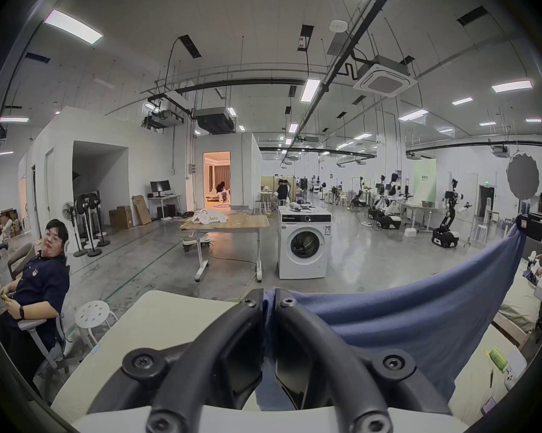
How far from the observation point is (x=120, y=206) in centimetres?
382.9

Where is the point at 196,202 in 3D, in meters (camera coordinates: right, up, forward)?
(-3.055, 0.585, 6.825)

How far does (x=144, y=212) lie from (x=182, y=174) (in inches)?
82.28

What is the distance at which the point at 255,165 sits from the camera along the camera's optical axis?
7.095 m

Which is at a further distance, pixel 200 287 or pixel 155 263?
pixel 155 263

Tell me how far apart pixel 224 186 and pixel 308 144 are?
171.02 inches

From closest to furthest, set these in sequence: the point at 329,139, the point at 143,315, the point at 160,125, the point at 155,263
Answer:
the point at 143,315 < the point at 155,263 < the point at 160,125 < the point at 329,139

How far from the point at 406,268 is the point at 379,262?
46.8 centimetres

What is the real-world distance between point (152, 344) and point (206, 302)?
0.392m

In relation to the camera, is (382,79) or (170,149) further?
(170,149)

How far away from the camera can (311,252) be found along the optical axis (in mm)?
2111

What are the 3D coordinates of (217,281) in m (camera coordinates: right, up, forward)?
(-0.665, -0.807, 2.014)

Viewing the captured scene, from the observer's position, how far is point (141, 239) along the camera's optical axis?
10.779 feet

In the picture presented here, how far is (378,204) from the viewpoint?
512.0 cm

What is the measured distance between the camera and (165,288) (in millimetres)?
1720

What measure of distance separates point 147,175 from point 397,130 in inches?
373.25

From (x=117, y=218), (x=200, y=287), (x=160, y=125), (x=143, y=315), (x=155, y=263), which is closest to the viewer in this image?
(x=143, y=315)

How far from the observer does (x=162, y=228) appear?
13.705 feet

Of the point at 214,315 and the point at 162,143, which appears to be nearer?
the point at 214,315

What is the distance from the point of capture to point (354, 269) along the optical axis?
7.564 feet

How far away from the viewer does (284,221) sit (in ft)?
6.402

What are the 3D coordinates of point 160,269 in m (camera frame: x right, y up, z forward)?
(-1.598, -0.773, 2.146)

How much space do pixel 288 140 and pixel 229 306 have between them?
8185 millimetres
